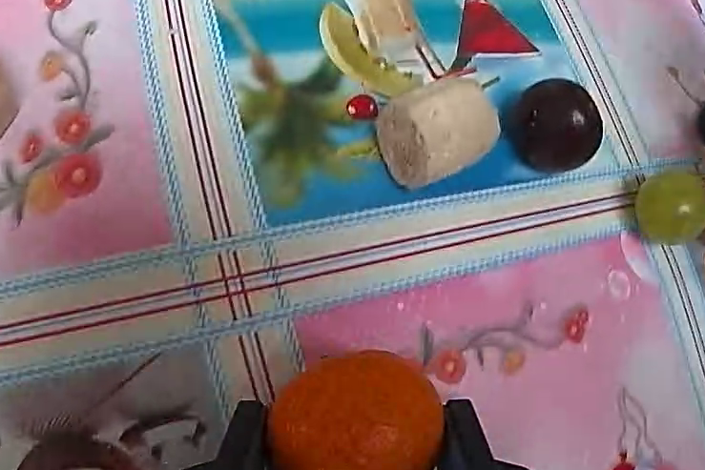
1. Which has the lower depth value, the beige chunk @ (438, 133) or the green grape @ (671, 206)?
The beige chunk
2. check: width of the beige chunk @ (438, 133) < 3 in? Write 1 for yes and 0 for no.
1
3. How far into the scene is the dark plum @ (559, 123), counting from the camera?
Approximately 6.1 in
